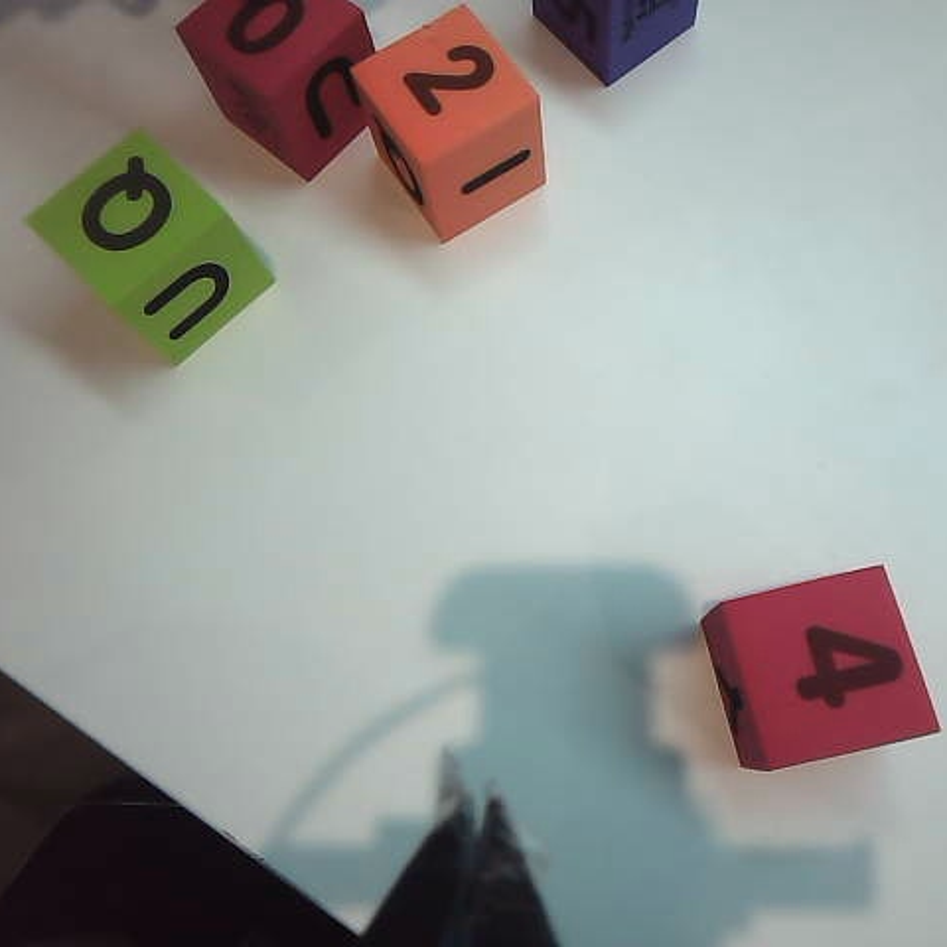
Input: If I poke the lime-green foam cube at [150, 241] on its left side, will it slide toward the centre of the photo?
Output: yes
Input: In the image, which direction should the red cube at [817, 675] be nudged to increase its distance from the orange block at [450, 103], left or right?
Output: right
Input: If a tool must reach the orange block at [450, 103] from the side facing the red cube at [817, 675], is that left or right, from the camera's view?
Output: right
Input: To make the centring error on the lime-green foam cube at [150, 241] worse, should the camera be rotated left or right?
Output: right
